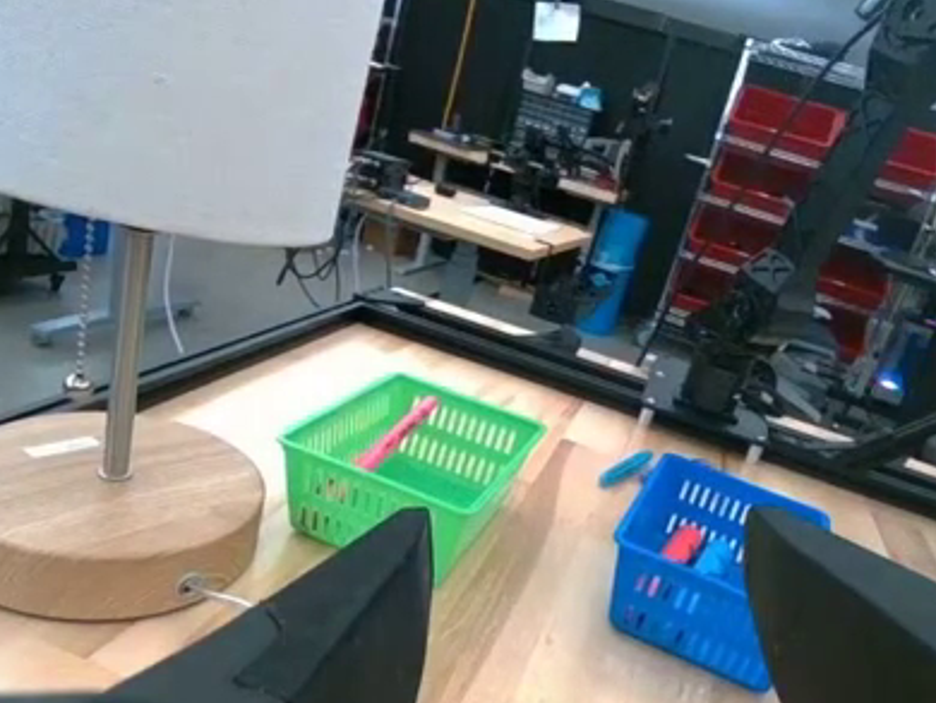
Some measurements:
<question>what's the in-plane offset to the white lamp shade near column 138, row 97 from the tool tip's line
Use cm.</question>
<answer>left 14.2 cm, up 6.7 cm</answer>
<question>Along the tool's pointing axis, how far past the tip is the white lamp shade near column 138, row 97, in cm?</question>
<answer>18.5 cm</answer>
